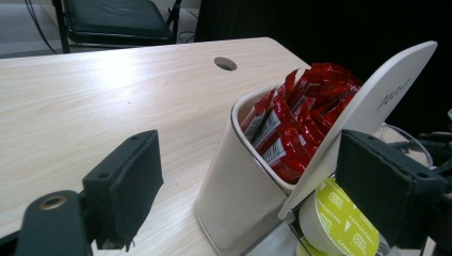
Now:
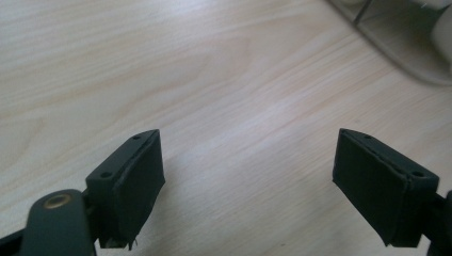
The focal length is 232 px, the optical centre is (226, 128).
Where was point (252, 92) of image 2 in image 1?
out of view
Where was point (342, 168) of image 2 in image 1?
on the gripper
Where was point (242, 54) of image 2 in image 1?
out of view
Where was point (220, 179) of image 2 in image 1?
out of view
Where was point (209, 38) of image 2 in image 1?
out of view
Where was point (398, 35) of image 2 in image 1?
out of view
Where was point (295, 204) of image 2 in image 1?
out of view
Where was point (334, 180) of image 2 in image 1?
on the gripper
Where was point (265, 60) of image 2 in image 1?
out of view
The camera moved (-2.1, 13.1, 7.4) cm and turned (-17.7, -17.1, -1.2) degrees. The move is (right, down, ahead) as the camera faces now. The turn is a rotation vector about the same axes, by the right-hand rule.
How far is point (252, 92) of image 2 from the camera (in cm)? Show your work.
Same point in image 1: out of view, so can't triangulate
Depth by eye ~ 13.4 cm
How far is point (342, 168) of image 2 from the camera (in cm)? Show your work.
Same point in image 1: it moves with the camera, so can't triangulate
Depth by eye ~ 8.8 cm
